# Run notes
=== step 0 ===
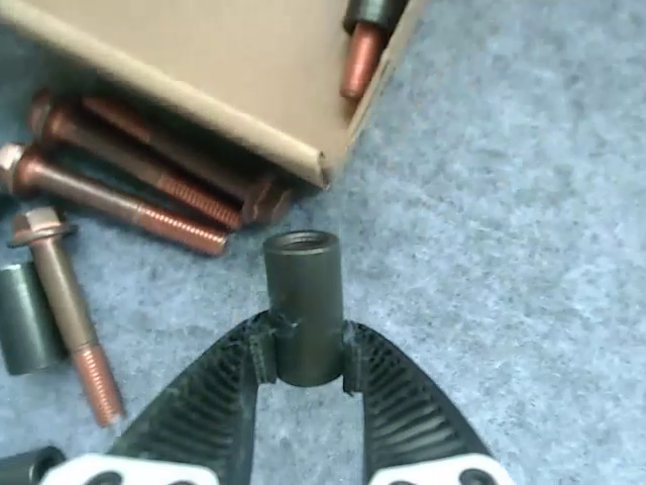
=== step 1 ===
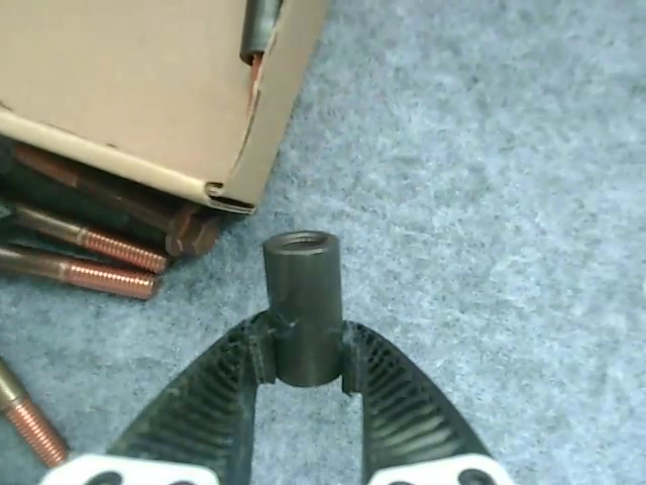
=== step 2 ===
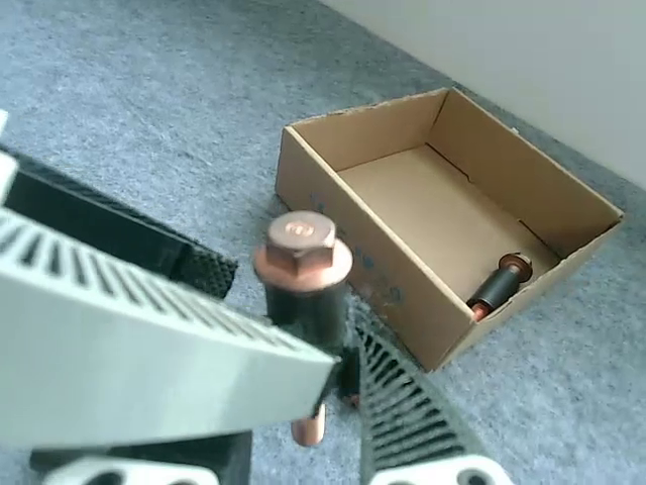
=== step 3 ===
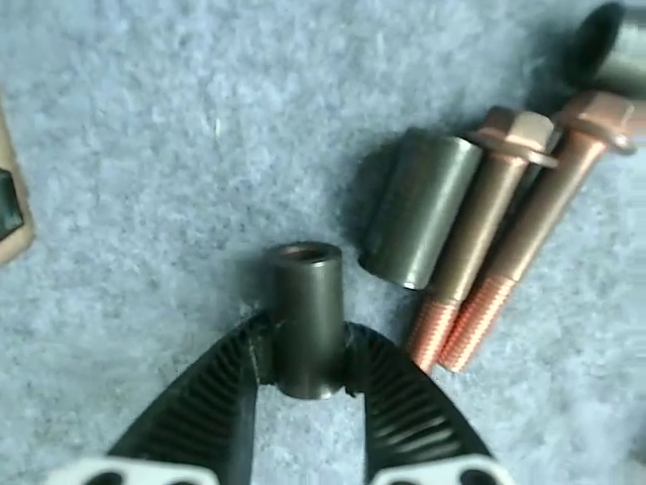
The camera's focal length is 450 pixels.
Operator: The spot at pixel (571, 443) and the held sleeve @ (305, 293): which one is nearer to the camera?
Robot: held sleeve @ (305, 293)
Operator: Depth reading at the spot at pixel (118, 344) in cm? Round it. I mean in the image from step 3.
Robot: 12
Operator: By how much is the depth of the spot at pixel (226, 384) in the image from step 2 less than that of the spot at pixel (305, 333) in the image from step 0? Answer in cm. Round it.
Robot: 3
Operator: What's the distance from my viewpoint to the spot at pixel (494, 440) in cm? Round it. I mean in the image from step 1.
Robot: 15
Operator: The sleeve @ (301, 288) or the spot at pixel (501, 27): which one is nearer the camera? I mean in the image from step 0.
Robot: sleeve @ (301, 288)
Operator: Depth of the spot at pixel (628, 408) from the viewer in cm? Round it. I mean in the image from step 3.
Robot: 13
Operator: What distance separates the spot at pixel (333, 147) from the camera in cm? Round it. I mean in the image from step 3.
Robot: 11
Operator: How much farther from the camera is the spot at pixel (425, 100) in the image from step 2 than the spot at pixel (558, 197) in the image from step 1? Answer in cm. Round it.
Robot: 18
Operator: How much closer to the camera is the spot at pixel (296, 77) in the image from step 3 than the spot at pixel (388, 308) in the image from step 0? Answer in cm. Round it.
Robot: 5
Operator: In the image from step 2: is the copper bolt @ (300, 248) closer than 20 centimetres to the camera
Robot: Yep
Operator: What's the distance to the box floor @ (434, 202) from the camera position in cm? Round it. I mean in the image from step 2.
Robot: 33
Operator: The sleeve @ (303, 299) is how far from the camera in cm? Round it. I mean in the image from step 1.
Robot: 11
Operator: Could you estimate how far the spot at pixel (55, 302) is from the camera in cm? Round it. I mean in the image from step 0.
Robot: 14
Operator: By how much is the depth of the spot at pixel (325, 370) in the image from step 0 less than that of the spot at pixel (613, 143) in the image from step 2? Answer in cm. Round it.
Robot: 30
